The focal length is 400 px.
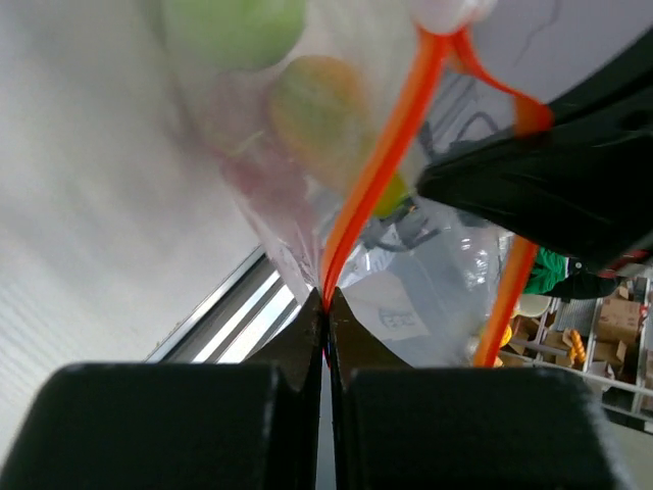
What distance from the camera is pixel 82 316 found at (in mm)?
224

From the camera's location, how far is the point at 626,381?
3.404 m

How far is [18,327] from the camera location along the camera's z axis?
20.1cm

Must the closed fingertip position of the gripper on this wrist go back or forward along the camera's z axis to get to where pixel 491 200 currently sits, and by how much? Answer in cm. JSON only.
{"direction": "forward", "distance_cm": 2.1}

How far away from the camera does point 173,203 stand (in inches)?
10.29

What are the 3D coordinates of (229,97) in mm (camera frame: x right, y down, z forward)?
(-69, -100, 276)

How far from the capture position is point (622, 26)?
1.726 feet

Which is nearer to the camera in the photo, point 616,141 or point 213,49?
point 616,141

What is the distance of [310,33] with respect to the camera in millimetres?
337

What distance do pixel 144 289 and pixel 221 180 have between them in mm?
93

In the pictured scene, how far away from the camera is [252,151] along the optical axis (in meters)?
0.287

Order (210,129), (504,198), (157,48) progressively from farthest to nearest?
(210,129), (157,48), (504,198)

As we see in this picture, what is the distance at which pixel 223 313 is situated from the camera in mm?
309

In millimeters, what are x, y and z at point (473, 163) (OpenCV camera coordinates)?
(60, -32, 162)

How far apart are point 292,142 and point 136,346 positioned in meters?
0.169

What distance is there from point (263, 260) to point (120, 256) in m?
0.122

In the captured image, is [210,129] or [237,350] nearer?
[210,129]

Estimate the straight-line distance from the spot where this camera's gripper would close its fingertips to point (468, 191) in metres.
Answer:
0.078

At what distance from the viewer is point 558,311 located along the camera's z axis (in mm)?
4032

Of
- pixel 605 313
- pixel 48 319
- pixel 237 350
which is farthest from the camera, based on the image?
pixel 605 313

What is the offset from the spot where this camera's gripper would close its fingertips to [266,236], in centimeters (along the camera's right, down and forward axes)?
(-4.5, -2.2, 15.7)

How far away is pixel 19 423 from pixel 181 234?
135 mm

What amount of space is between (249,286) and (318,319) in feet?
0.735

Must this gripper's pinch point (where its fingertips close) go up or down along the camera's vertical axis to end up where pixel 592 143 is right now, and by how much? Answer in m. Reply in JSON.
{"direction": "up", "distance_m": 0.053}

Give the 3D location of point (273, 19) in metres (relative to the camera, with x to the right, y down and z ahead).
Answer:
(-0.037, -0.152, 0.272)

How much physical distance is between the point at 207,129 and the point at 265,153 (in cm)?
4.2

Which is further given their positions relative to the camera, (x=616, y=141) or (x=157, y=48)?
(x=157, y=48)
